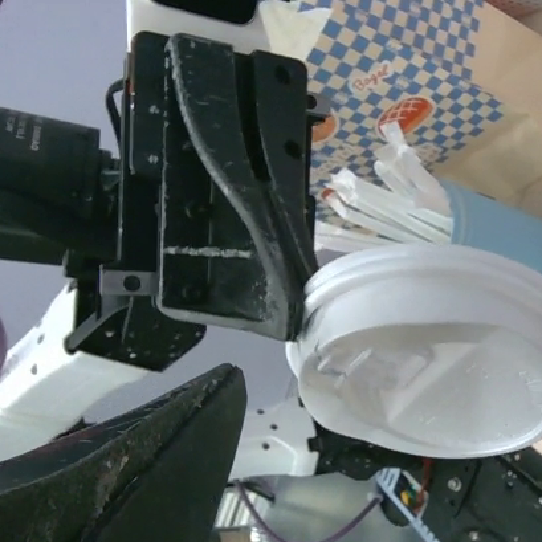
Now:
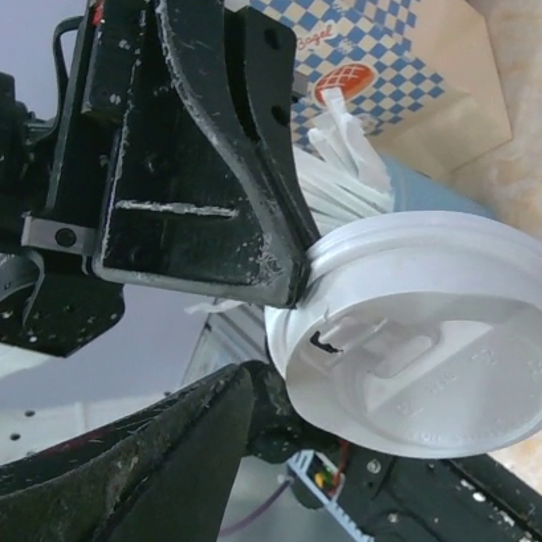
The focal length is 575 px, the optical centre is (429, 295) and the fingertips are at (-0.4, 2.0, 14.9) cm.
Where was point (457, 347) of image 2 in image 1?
[449, 364]
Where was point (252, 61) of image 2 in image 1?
[264, 101]
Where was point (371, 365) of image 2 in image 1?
[380, 382]
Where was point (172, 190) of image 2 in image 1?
[210, 231]
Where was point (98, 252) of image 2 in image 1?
[157, 293]
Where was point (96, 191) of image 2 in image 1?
[152, 238]
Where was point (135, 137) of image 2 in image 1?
[173, 190]
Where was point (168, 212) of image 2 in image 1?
[202, 256]
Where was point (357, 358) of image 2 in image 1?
[364, 377]
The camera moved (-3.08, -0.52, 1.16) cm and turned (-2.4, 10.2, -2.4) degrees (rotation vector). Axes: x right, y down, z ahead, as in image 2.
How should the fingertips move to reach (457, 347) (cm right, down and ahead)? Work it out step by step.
Match in image 1: (449, 364)
Lens distortion: small
Without the rotation = (449, 364) rotated by (2.4, -10.2, 2.4) degrees = (344, 339)
Shift in x = 344 - 457 = -113 px
Pixels from centre = 344 - 429 = -85 px
Depth = (focal length * move right - pixels from centre * move ahead) / shift = (575 * (-3.08) - (-85) * 1.16) / (-113) = (-1771 - (-98.6)) / (-113) = -1672.4 / (-113) = 14.8 cm
Right of the camera = (x - centre x) * depth / focal length = (457 - 429) * 14.8 / 575 = 0.7 cm
Down from the camera = (y - centre y) * depth / focal length = (347 - 295) * 14.8 / 575 = 1.3 cm
Offset = (right, down, depth) - fingertips = (0.7, 1.3, 14.8) - (-0.4, 2.0, 14.9) = (1.1, -0.7, -0.1) cm
Between the fingers? yes
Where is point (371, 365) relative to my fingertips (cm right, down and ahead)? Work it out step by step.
Match in image 1: (380, 382)
Lens distortion: small
Without the rotation = (380, 382) rotated by (2.4, -10.2, 2.4) degrees = (272, 355)
Shift in x = 272 - 371 = -99 px
Pixels from centre = 272 - 429 = -157 px
Depth = (focal length * move right - pixels from centre * move ahead) / shift = (575 * (-3.08) - (-157) * 1.16) / (-99) = (-1771 - (-182.12)) / (-99) = -1588.88 / (-99) = 16.0 cm
Right of the camera = (x - centre x) * depth / focal length = (371 - 429) * 16.0 / 575 = -1.6 cm
Down from the camera = (y - centre y) * depth / focal length = (365 - 295) * 16.0 / 575 = 1.9 cm
Offset = (right, down, depth) - fingertips = (-1.6, 1.9, 16.0) - (-0.4, 2.0, 14.9) = (-1.2, -0.1, 1.1) cm
Between the fingers? maybe
